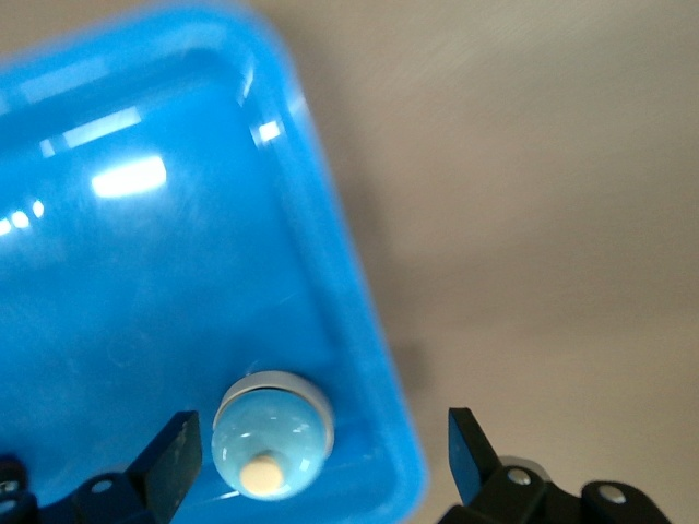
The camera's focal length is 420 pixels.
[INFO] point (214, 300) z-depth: 8.4 inches
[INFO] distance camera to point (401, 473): 8.3 inches
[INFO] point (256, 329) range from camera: 8.6 inches
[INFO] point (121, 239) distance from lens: 8.0 inches
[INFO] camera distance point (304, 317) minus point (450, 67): 1.2 inches
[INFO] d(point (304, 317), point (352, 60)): 4.8 inches
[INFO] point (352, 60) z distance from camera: 7.2 inches
